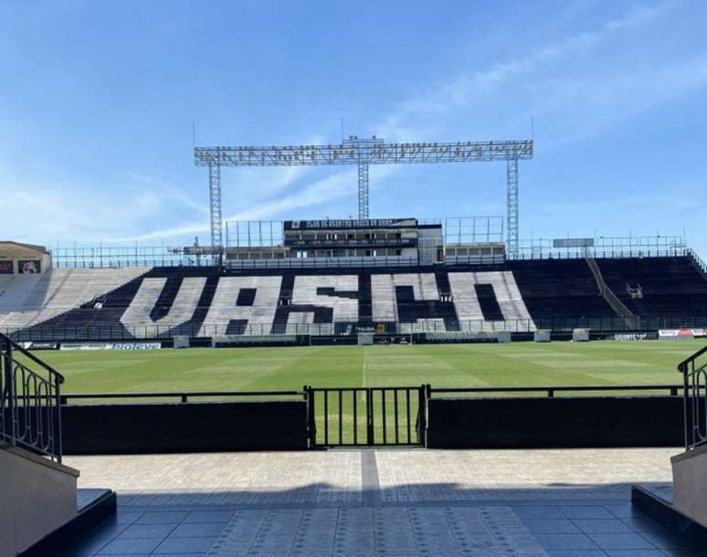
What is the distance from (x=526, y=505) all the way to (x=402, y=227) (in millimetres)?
71204

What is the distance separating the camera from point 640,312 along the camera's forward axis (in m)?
56.9

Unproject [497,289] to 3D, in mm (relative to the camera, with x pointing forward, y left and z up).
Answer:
(64500, -17109, -1249)

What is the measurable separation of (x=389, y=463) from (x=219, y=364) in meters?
22.0

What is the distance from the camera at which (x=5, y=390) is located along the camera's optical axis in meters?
4.86

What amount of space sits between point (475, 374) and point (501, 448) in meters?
12.8

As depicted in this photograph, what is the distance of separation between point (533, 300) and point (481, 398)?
2133 inches

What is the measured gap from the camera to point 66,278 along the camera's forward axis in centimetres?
6956

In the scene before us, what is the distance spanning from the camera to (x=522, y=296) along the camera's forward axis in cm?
6212

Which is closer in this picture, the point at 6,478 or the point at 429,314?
the point at 6,478

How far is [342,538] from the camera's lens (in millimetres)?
5594

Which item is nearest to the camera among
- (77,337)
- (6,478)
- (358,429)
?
(6,478)

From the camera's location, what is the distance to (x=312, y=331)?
5316 cm

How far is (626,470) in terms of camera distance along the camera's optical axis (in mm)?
7945

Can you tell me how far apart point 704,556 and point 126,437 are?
28.0 ft

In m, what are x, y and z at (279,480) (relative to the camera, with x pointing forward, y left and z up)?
(7.73, 1.06, -2.88)

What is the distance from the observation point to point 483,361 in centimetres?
2867

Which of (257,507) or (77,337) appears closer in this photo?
(257,507)

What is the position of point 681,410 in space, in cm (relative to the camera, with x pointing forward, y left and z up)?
(924, -560, -225)

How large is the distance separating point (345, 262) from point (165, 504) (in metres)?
68.4

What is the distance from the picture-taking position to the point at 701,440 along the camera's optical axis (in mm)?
5469

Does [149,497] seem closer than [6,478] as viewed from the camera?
No

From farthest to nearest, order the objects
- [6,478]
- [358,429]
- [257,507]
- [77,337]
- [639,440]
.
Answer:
[77,337] → [358,429] → [639,440] → [257,507] → [6,478]
